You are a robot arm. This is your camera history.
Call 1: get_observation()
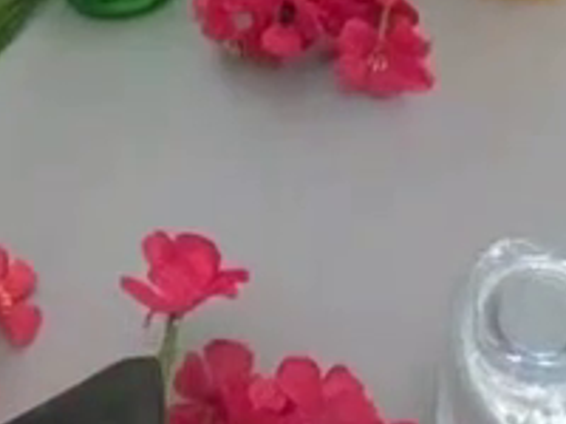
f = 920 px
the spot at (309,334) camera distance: 32.0 centimeters
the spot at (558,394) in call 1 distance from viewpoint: 22.3 centimeters
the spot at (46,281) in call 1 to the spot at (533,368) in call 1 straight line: 19.3 centimeters
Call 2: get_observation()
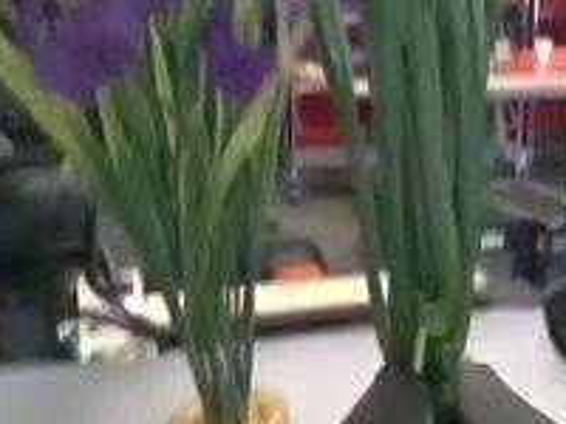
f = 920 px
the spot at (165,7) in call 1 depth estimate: 43.2 centimeters
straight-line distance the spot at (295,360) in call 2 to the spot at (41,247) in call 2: 18.4 centimeters
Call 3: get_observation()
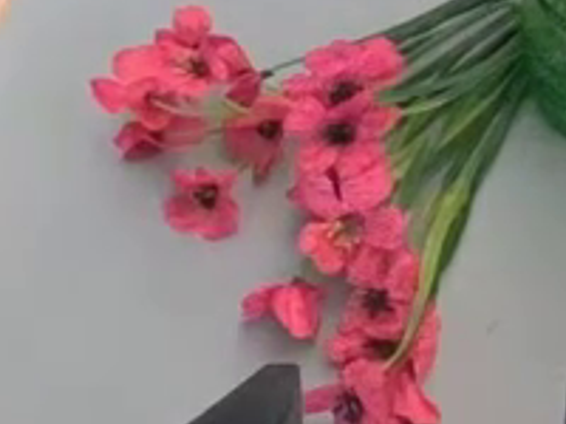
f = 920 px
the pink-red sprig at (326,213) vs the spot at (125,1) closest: the pink-red sprig at (326,213)
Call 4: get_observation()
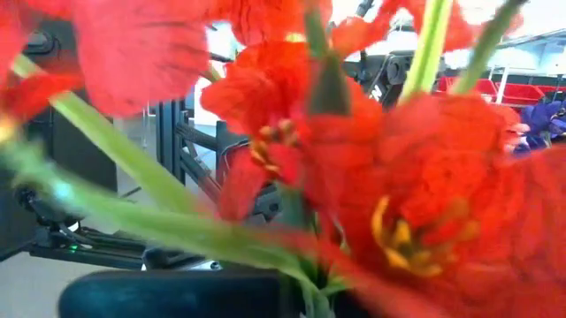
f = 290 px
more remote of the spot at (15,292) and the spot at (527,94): the spot at (527,94)
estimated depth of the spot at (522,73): 372.2 centimeters
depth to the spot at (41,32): 44.7 centimeters
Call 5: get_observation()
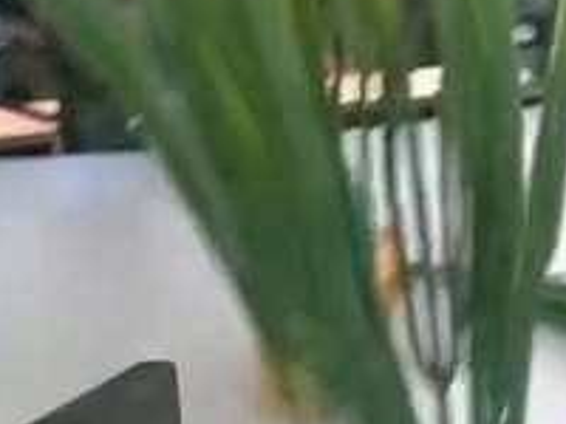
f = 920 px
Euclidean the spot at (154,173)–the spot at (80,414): 57.1 centimeters
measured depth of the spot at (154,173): 65.3 centimeters
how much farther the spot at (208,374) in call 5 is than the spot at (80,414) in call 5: 36.9 centimeters
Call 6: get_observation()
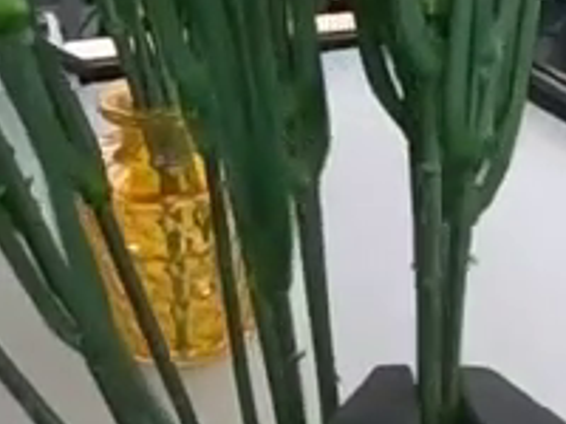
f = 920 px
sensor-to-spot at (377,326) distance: 37.1 centimeters
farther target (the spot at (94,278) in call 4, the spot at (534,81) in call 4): the spot at (534,81) in call 4
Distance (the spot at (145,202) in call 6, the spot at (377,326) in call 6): 11.1 centimeters
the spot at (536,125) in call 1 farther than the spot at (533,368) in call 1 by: 14.6 centimeters
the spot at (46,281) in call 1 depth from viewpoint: 34.5 centimeters
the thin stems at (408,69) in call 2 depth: 10.8 centimeters
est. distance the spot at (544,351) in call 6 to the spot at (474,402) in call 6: 27.5 centimeters
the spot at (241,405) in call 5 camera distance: 43.4 centimeters
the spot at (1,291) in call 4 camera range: 149.6 centimeters
